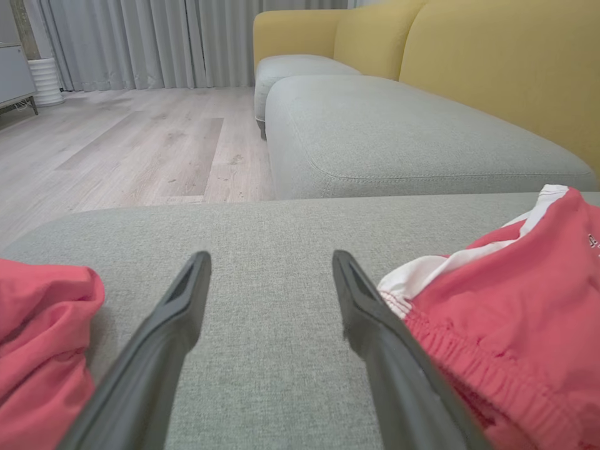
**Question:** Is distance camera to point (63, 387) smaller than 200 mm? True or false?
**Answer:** True

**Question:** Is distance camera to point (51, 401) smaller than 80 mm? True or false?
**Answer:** False

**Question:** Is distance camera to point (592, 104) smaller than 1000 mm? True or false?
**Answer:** True

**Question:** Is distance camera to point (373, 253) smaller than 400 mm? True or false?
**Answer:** True

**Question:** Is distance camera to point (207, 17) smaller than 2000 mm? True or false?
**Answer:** False

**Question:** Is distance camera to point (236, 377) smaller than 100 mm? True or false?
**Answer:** False

